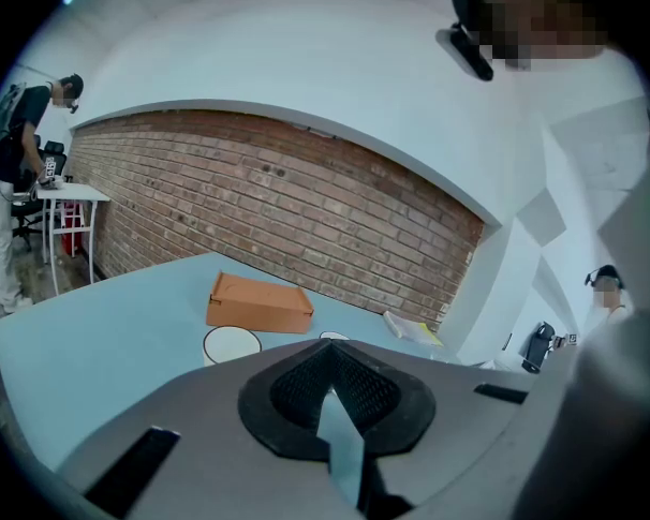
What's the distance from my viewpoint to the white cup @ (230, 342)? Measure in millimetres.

182 mm.

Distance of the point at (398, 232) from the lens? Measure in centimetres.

68.0 cm.

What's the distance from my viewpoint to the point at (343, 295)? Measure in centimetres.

72.3 cm.

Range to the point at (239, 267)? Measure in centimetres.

64.1 cm.

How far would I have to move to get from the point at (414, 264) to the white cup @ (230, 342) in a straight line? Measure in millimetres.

762 mm.

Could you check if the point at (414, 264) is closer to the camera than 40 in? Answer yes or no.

Yes.

